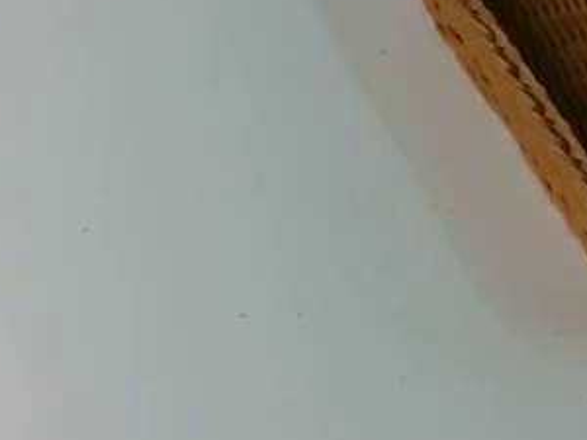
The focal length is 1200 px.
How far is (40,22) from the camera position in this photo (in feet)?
2.08

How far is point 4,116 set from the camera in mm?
582

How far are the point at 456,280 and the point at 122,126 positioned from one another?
18.1cm

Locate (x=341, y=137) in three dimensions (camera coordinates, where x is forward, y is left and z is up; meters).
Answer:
(0.569, -0.022, 0.039)

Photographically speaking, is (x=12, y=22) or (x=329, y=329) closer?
(x=329, y=329)

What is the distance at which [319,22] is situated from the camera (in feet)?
2.07

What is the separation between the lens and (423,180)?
548 millimetres

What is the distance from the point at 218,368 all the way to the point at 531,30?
0.829ft

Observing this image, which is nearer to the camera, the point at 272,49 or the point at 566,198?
the point at 566,198

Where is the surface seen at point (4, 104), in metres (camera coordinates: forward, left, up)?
(0.588, 0.142, 0.057)

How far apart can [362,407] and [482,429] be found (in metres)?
0.04

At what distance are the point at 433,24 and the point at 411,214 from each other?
0.14 meters

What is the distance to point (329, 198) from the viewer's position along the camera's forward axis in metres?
0.54

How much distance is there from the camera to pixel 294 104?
0.59 m

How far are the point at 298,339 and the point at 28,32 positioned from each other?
25.0cm

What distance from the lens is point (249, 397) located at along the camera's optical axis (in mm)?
465

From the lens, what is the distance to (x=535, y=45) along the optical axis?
0.60m

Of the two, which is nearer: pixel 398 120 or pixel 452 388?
pixel 452 388

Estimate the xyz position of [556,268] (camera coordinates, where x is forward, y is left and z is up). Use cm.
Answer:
(51.0, -11.0, -2.1)

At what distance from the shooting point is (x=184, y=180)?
0.55 m

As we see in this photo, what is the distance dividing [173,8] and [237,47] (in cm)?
4.9
